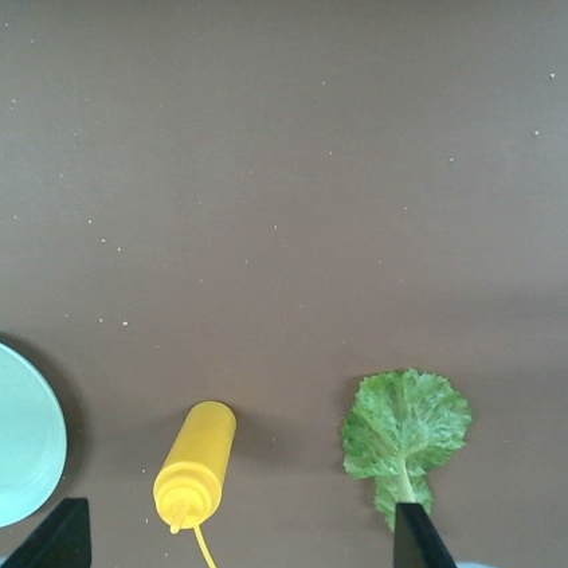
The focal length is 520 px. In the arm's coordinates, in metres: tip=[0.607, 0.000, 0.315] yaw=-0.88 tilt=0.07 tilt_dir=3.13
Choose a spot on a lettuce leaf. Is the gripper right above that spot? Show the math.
Lettuce leaf: at (407, 422)
Spot straight below the gripper: (282, 330)
Error right in the picture ≈ 0.112 m
Error up in the picture ≈ -0.080 m
Picture right, in the arm's axes = (cos(yaw), sin(yaw)) = (cos(-0.88), sin(-0.88)) = (0.637, -0.771)
Picture up, in the arm's axes = (-sin(yaw), cos(yaw)) = (0.771, 0.637)
Move = error right * picture right + error up * picture up = 0.112 * (0.637, -0.771) + (-0.080) * (0.771, 0.637) = (0.010, -0.137) m
New position = tip + move = (0.607, 0.000) + (0.010, -0.137) = (0.617, -0.137) m
Distance to move = sqrt(0.010^2 + (-0.137)^2) = 0.137 m
Lined up (within 0.02 m)? 0.137 >= 0.02, so no
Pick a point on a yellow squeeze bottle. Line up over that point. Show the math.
Yellow squeeze bottle: at (187, 489)
Spot straight below the gripper: (282, 330)
Error right in the picture ≈ -0.060 m
Error up in the picture ≈ -0.080 m
Picture right, in the arm's axes = (cos(yaw), sin(yaw)) = (cos(-0.88), sin(-0.88)) = (0.637, -0.771)
Picture up, in the arm's axes = (-sin(yaw), cos(yaw)) = (0.771, 0.637)
Move = error right * picture right + error up * picture up = -0.060 * (0.637, -0.771) + (-0.080) * (0.771, 0.637) = (-0.100, -0.005) m
New position = tip + move = (0.607, 0.000) + (-0.100, -0.005) = (0.507, -0.005) m
Distance to move = sqrt((-0.100)^2 + (-0.005)^2) = 0.100 m
Already lined up (within 0.02 m)? 0.100 >= 0.02, so no
